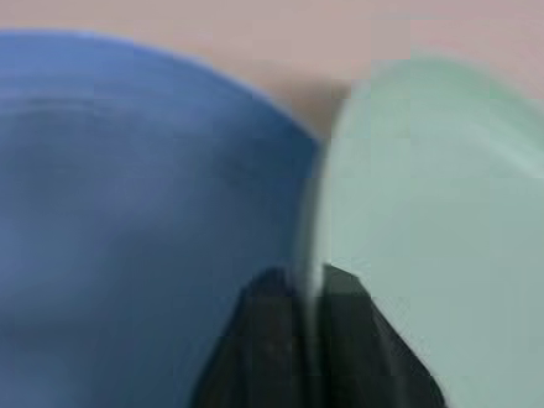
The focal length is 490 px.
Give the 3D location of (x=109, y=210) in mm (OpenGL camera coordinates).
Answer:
(-49, -2, -145)

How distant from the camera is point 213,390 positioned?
0.07m

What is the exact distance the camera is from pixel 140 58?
0.550ft

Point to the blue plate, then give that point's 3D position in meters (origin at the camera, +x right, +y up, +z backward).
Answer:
[56,262], at (-0.059, -0.016, -0.131)

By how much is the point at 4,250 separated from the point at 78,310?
0.03 meters

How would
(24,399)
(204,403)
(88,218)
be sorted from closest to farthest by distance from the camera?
(204,403)
(24,399)
(88,218)

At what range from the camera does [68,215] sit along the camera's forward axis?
0.461 ft

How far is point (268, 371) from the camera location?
0.06m

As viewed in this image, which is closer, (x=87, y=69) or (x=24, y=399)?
(x=24, y=399)

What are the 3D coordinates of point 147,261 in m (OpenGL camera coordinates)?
(-0.036, -0.017, -0.141)

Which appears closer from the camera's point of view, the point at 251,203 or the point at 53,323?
the point at 53,323

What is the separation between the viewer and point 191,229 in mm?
151

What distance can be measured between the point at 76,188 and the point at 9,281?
0.115 feet

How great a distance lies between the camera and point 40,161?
0.15m

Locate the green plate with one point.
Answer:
(475,313)

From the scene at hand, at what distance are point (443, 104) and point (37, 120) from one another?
134 mm

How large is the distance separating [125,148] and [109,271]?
4.4cm

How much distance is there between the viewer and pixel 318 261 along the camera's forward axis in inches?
3.38

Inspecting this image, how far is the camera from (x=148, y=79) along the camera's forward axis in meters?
0.17
